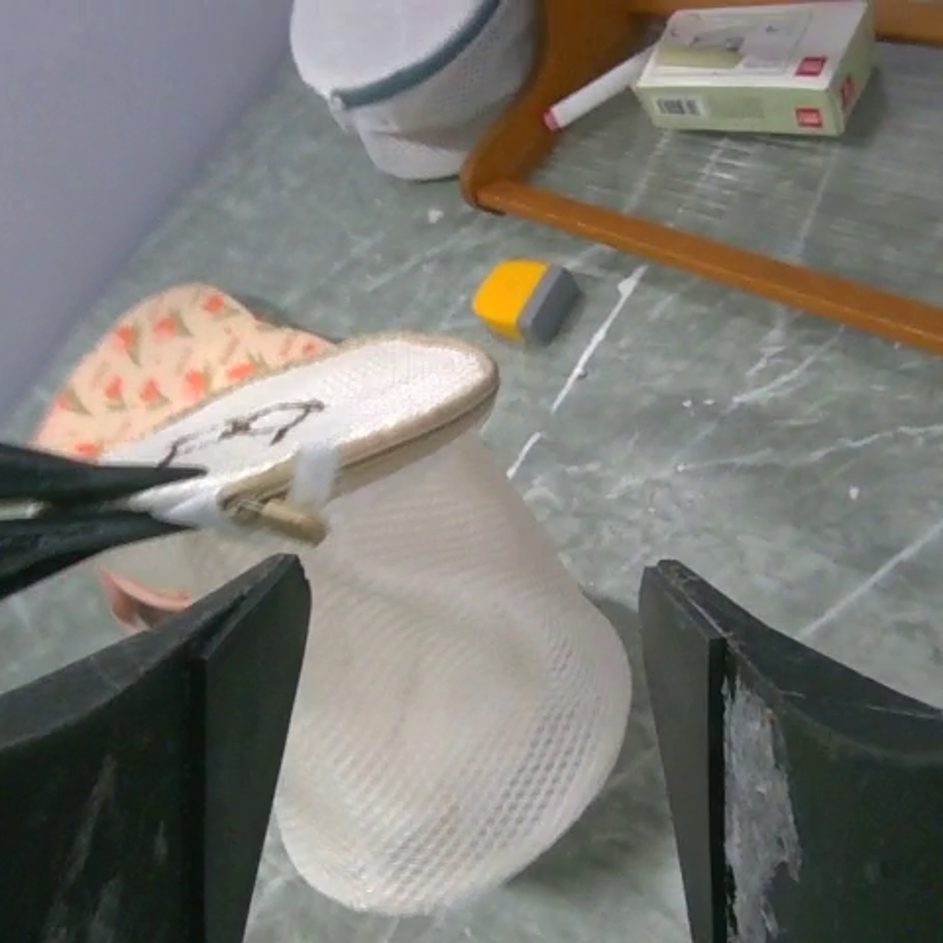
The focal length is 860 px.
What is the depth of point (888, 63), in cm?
45.4
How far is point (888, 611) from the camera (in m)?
0.33
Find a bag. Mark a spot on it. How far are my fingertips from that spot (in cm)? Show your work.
Where the fingertips would meet: at (473, 574), depth ≈ 14.9 cm
Bag: at (464, 678), depth ≈ 28.0 cm
Ahead = object depth - fingertip depth = 28.0 - 14.9 = 13.1 cm
Right of the fingertips ≈ -0.8 cm
Down from the fingertips ≈ 5.1 cm
Straight-line distance = √(ahead² + right² + down²) = √(13.1² + (-0.8)² + 5.1²) = 14.1 cm
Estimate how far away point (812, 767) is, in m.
0.06
